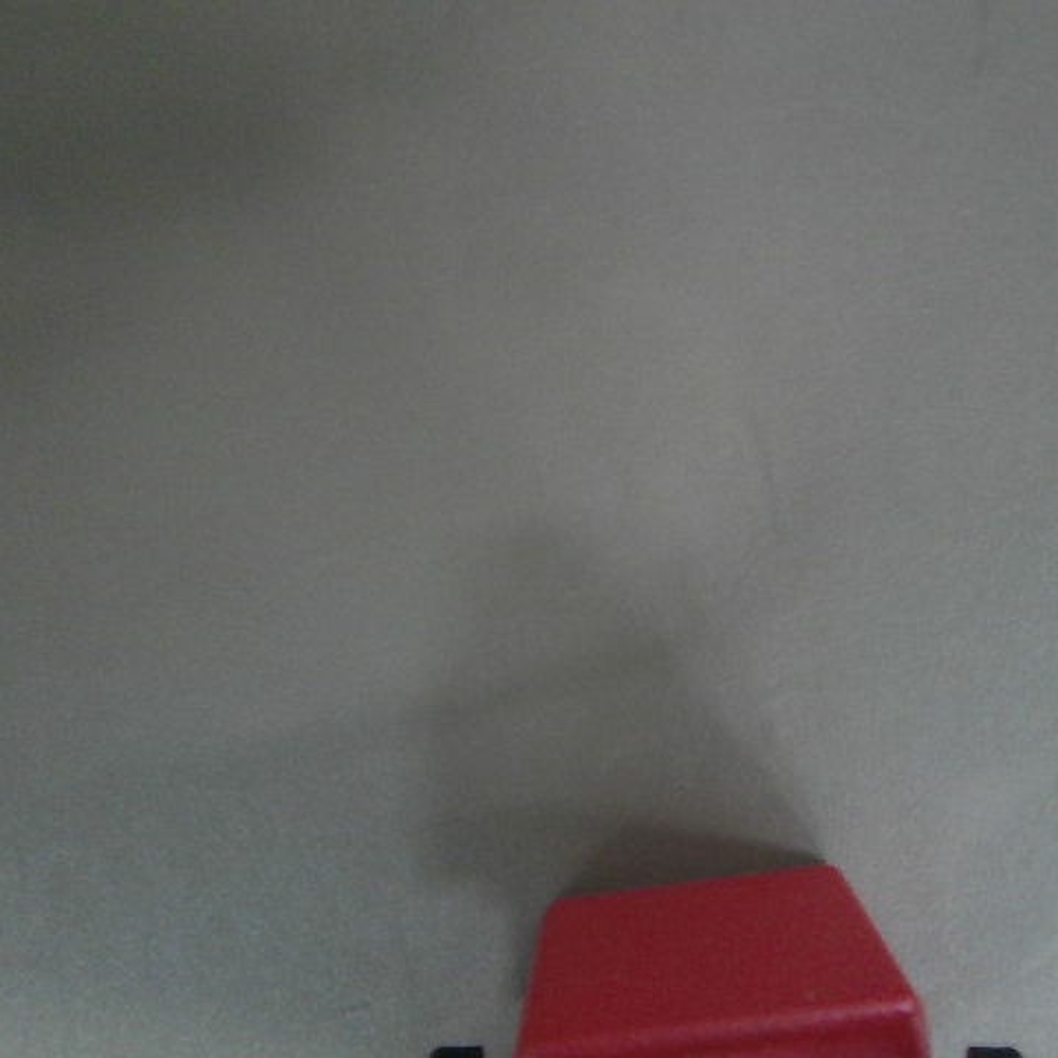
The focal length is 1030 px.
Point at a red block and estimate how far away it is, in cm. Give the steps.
Pixel: (757, 964)
Edges: (536, 962), (893, 962)
Size in pixels = 893 - 536 = 357 px
Actual size ≈ 4.9 cm
Depth = focal length * actual size / size in pixels = 1030 * 4.9 / 357 = 14.1 cm
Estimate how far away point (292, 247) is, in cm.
16.5
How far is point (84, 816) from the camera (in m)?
0.17
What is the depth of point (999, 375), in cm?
17.0
